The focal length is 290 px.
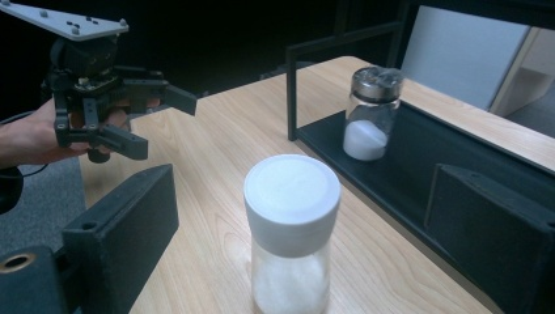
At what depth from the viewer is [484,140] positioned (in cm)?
40.4

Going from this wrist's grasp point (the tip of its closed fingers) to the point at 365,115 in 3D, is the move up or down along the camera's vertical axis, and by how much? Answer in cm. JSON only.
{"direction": "up", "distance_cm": 5.8}

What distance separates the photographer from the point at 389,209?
32.4cm

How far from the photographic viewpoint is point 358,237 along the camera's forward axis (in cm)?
30.6

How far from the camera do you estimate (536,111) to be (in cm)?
163.7

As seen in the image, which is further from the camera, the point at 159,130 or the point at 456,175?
the point at 159,130

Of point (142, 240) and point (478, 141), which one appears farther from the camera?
point (478, 141)

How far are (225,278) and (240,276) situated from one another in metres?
0.01

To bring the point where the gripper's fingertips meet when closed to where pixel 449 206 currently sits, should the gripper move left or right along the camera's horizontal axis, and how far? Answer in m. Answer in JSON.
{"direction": "right", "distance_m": 0.043}

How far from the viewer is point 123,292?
0.213 feet

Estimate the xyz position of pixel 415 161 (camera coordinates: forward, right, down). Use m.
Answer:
(0.383, 0.186, 0.006)

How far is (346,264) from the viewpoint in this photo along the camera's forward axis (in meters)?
0.28

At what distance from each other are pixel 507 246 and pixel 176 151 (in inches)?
17.82

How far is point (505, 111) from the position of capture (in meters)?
1.61

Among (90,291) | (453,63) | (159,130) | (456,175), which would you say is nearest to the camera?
(90,291)

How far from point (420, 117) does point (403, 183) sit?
0.581 feet

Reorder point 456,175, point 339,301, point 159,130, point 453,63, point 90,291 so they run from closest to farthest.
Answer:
1. point 90,291
2. point 456,175
3. point 339,301
4. point 159,130
5. point 453,63

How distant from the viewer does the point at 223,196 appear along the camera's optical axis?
375 mm

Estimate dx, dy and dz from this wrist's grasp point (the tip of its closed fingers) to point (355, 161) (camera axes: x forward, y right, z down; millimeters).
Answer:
(280, 98, -1)

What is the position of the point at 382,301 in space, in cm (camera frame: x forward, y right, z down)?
(25.0, 9.3, 12.8)

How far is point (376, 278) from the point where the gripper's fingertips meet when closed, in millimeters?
207

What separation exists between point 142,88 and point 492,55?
165.3 centimetres

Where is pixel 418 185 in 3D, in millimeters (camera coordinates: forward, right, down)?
(347, 172, 34)

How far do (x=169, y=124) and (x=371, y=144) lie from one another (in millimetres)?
359

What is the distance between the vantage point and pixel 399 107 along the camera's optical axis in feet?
1.65

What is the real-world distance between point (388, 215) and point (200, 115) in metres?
0.38

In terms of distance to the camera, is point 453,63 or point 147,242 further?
point 453,63
